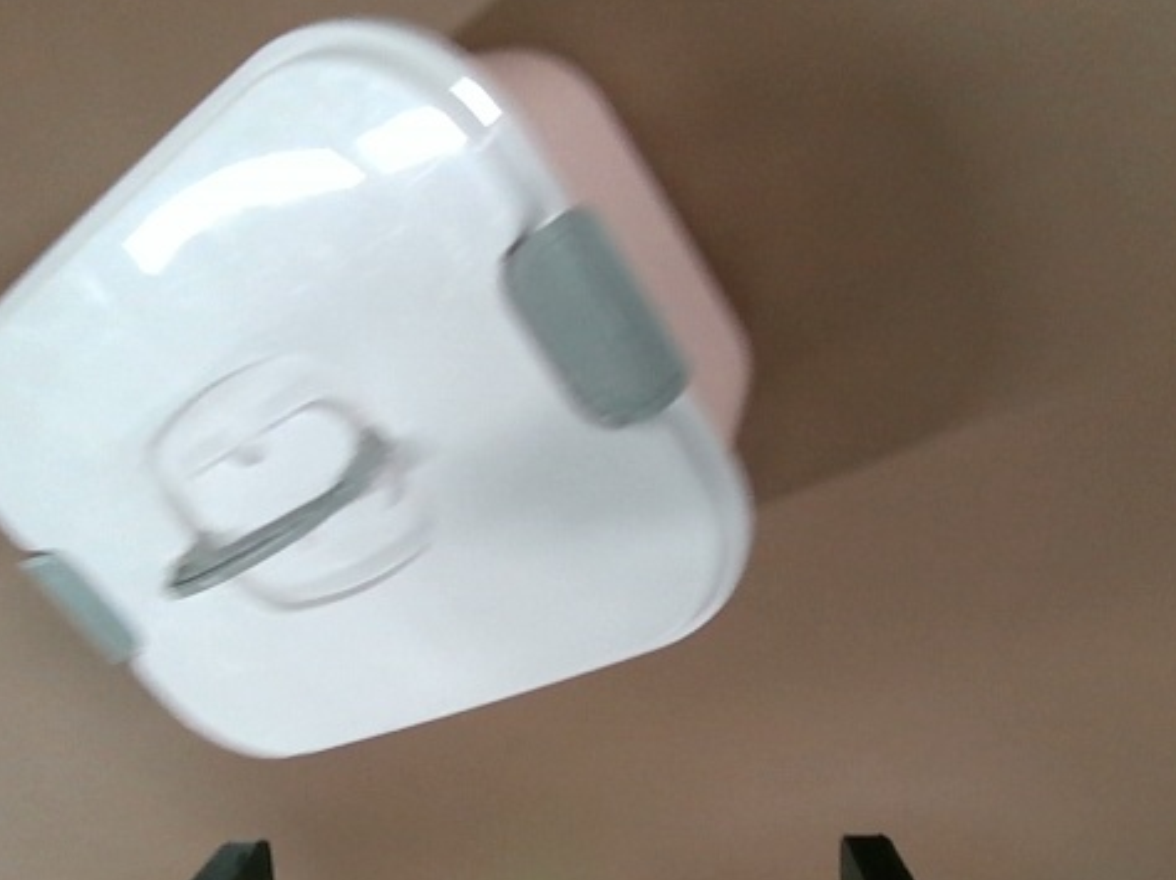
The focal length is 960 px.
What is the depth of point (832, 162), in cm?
39.2
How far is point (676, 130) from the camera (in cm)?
40.4
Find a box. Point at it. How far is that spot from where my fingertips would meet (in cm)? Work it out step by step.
Where the fingertips would meet: at (557, 856), depth ≈ 16.4 cm
Box: at (343, 380), depth ≈ 33.3 cm
Forward = object depth - fingertip depth = 33.3 - 16.4 = 16.9 cm
Right of the fingertips ≈ -8.6 cm
Down from the fingertips ≈ -10.4 cm
Distance = √(forward² + right² + down²) = √(16.9² + (-8.6)² + (-10.4)²) = 21.6 cm
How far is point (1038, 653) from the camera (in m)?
0.484
